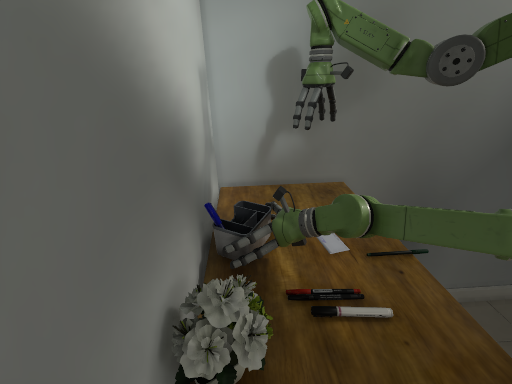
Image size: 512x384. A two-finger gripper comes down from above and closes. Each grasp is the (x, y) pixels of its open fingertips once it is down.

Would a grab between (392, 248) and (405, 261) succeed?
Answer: Yes

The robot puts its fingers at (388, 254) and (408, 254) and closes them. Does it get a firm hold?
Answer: No

